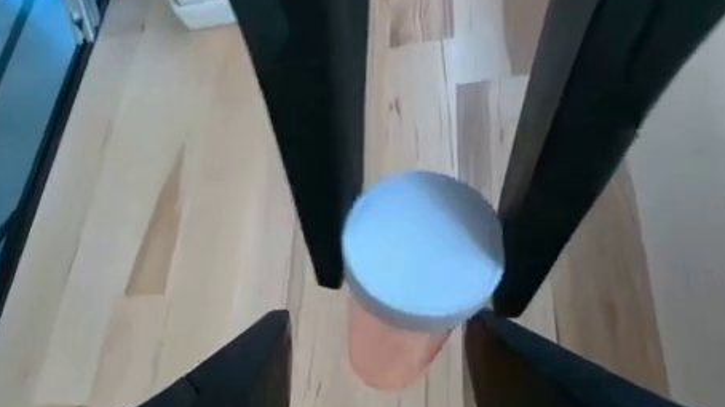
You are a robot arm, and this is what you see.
The planar move that aligns the end effector with the bottle is zero centimetres to the right and three centimetres up.
The distance from the camera to the bottle is eight centimetres.
